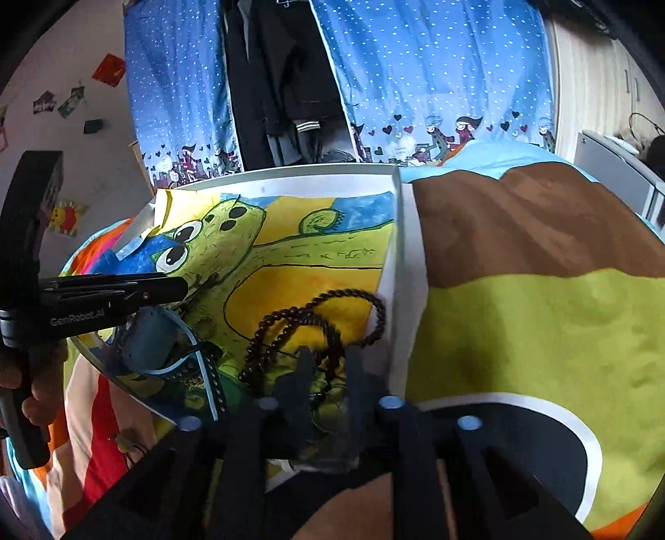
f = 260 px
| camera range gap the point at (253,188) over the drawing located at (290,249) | 0.060 m |
